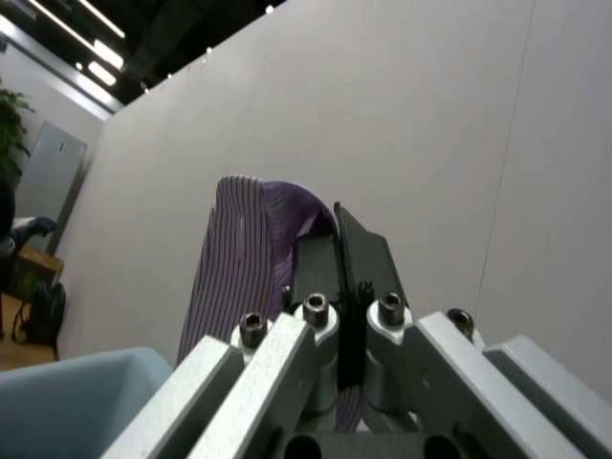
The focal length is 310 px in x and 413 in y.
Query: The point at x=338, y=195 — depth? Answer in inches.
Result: The camera is 35.2 inches from the point at x=338, y=195.
